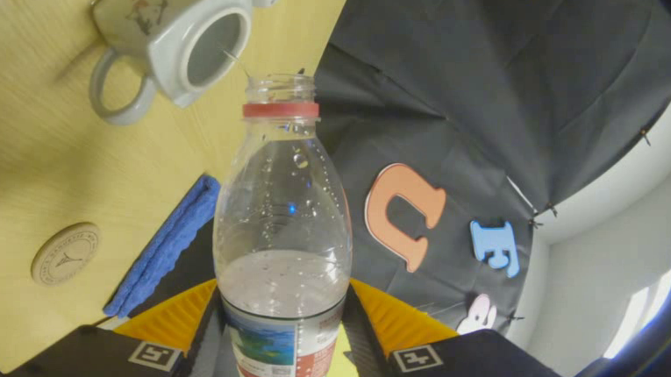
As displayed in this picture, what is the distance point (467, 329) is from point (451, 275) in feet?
1.012

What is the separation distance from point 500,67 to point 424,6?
0.344 m

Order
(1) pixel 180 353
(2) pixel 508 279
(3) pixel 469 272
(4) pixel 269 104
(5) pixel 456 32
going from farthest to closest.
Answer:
(2) pixel 508 279
(3) pixel 469 272
(5) pixel 456 32
(4) pixel 269 104
(1) pixel 180 353

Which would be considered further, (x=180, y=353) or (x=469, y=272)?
(x=469, y=272)

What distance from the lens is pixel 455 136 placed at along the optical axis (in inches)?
40.49

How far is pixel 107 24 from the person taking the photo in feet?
0.209

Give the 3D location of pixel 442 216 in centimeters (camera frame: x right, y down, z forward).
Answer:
(36.2, 11.4, 89.8)

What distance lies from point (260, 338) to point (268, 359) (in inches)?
0.70

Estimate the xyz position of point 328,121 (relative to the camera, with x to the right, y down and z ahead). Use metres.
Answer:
(-0.017, -0.220, 0.794)

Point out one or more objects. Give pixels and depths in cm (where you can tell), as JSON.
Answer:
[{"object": "round coaster", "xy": [65, 255]}, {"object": "clear water bottle", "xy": [282, 224]}, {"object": "pale teapot", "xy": [173, 39], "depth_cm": 7.0}]

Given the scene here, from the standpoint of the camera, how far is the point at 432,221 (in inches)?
34.32

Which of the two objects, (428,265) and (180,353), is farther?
(428,265)

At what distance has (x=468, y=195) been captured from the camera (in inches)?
38.95

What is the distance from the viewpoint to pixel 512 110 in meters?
0.827

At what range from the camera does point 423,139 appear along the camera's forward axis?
93.1 cm

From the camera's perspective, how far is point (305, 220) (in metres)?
0.103

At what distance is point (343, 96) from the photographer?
88.2cm

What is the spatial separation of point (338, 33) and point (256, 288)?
38.53 inches
